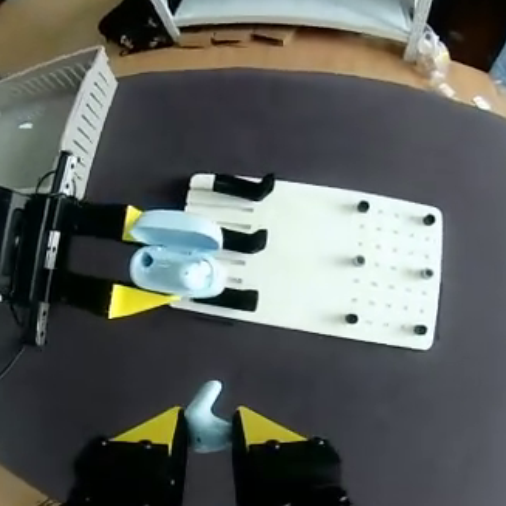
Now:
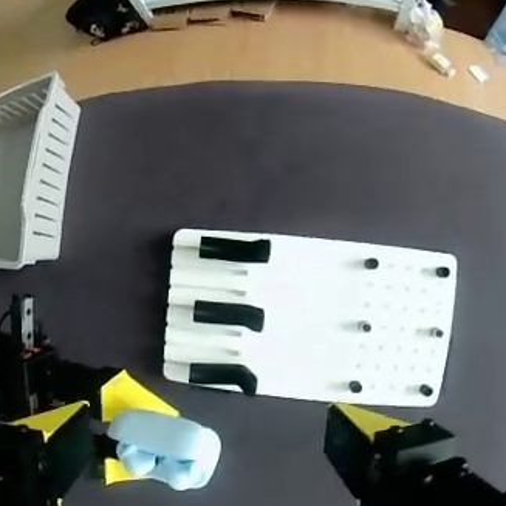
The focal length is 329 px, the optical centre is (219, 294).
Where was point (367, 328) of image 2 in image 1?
[361, 262]
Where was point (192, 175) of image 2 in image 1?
[212, 135]
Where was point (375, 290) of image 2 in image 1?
[366, 231]
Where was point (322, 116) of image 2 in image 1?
[324, 96]
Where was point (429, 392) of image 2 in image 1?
[423, 332]
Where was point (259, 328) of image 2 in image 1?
[262, 246]
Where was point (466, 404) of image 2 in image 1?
[462, 352]
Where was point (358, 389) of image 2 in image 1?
[354, 321]
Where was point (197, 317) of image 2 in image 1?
hidden
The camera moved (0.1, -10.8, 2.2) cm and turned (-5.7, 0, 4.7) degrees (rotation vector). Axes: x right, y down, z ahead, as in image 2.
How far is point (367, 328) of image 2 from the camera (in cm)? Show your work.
Same point in image 1: (361, 262)
Lens distortion: too large to triangulate
Depth by eye ~ 28.6 cm
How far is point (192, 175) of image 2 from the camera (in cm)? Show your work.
Same point in image 1: (212, 135)
Lens distortion: too large to triangulate
Depth by eye ~ 33.6 cm
